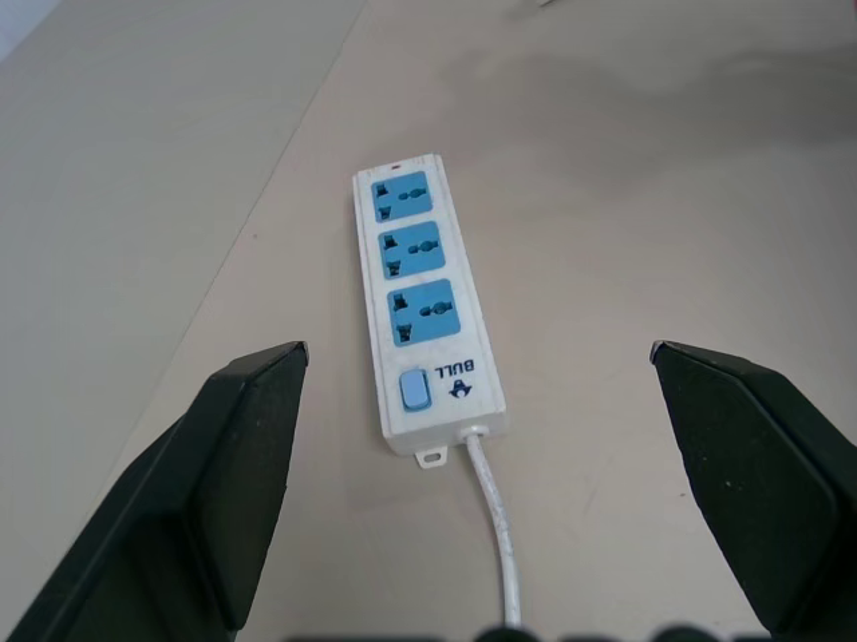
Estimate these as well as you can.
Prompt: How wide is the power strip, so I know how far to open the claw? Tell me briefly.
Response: The power strip measures 5.6cm across.

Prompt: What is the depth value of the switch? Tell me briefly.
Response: Seen from the camera, the switch lies at a depth of 24.3cm.

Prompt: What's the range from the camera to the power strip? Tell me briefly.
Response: The camera sees the power strip at a depth of 24.2cm.

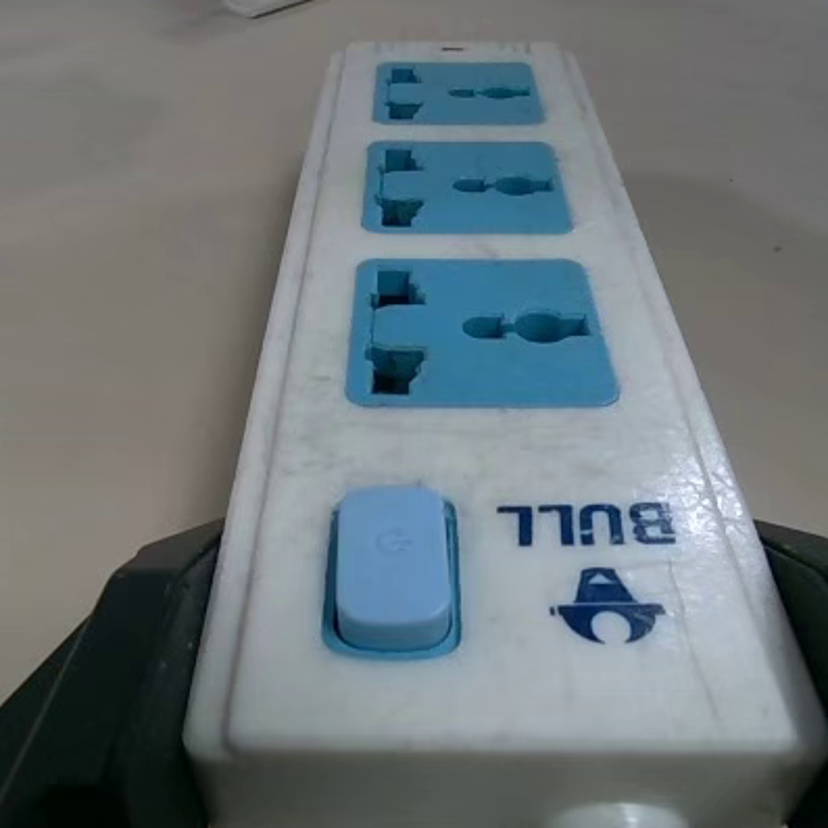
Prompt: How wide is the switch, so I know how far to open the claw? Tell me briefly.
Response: The switch measures 1.1cm across.

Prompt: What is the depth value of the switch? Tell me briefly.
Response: Seen from the camera, the switch lies at a depth of 7.4cm.

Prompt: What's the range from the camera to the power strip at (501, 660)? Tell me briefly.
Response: The camera sees the power strip at (501, 660) at a depth of 7.4cm.

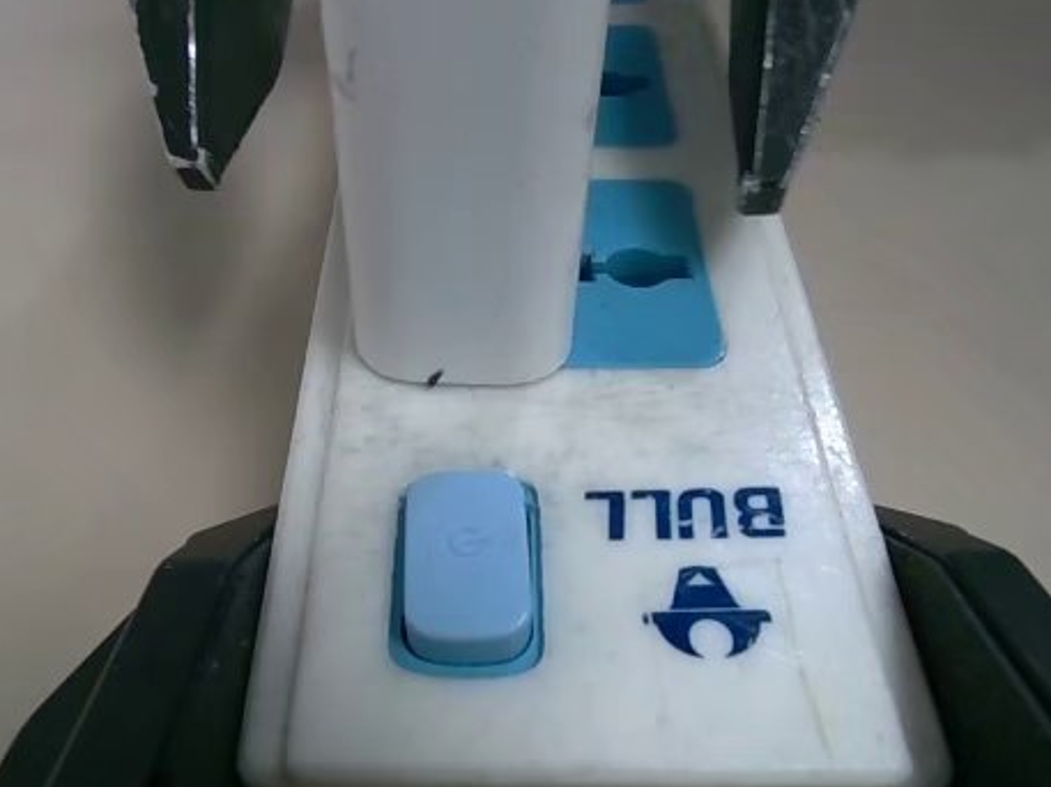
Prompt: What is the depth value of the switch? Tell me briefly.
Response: Seen from the camera, the switch lies at a depth of 7.5cm.

